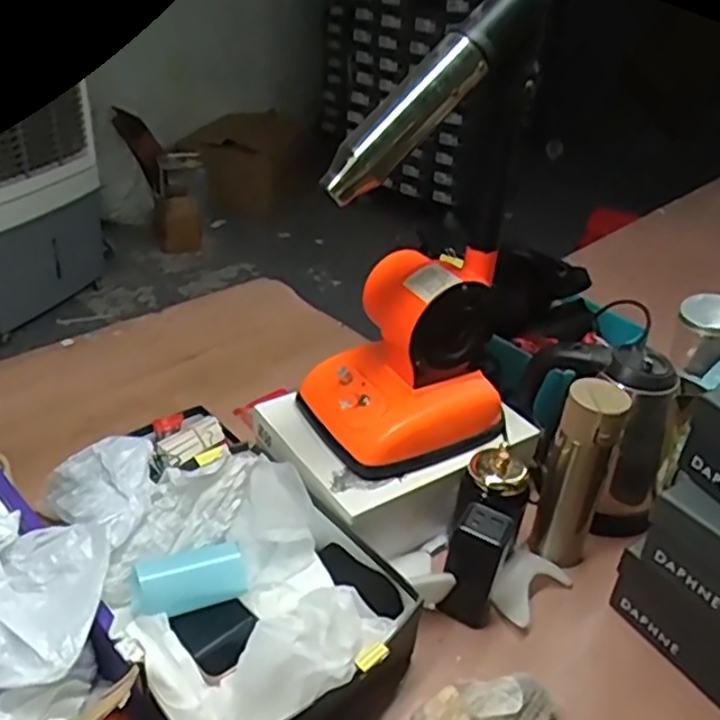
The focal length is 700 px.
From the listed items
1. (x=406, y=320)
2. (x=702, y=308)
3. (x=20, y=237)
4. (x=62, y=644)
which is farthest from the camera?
(x=20, y=237)

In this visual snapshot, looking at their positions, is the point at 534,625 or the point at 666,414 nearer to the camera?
the point at 534,625

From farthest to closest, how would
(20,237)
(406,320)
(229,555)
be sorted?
(20,237) → (406,320) → (229,555)

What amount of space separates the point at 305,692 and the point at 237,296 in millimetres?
785

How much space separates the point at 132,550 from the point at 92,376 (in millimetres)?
446

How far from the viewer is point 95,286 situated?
2.559m

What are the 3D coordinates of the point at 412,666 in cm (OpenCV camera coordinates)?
(5.3, 31.6, 73.7)

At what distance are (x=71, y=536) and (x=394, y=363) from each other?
1.292 feet

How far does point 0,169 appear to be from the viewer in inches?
80.36

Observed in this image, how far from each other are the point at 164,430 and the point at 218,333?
0.320 meters

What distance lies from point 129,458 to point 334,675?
13.08 inches

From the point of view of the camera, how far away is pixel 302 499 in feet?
2.609

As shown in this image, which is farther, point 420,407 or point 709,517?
point 420,407

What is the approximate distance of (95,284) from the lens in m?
2.564

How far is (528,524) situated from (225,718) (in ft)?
1.431

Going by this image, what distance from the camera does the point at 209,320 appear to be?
1.221m

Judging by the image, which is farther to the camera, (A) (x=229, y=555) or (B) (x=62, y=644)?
(A) (x=229, y=555)

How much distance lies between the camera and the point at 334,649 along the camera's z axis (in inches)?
24.64

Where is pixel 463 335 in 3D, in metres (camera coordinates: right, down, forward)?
(0.119, -0.028, 0.812)

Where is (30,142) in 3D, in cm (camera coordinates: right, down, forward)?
(-99.6, -65.7, 209.3)

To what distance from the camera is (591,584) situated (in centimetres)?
83.6

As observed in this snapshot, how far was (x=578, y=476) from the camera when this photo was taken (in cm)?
79.2

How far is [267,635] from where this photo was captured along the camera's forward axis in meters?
0.601
